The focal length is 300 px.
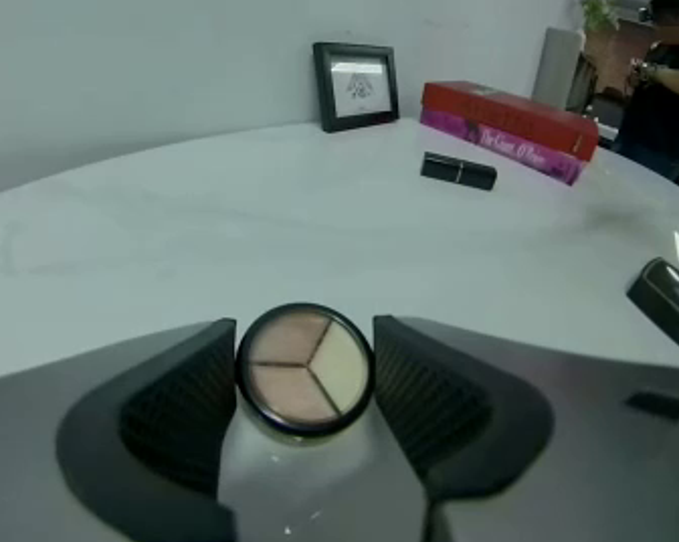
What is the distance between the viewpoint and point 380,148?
0.340m

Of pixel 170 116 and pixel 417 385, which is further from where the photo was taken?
pixel 170 116

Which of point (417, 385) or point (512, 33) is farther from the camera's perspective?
point (512, 33)

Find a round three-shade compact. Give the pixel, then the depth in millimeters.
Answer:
(302, 371), 98 millimeters

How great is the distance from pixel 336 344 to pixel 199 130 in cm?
29.4

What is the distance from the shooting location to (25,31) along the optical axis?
4.58 inches

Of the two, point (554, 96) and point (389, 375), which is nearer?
point (389, 375)

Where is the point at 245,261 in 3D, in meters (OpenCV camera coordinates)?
(-0.054, -0.004, 0.175)

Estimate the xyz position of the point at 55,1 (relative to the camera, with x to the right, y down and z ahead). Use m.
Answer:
(-0.233, -0.203, 0.117)

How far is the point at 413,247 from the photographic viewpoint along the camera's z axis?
0.689 ft

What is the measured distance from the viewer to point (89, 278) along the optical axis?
140 mm

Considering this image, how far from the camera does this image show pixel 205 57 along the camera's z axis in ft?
0.777

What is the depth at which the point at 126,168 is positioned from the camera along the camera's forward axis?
0.729ft

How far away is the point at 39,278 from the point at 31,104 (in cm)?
17.8

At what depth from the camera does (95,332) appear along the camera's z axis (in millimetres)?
121

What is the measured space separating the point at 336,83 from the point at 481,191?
21.9cm

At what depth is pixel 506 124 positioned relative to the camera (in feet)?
1.180

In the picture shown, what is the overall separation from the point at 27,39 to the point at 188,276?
9.91 inches
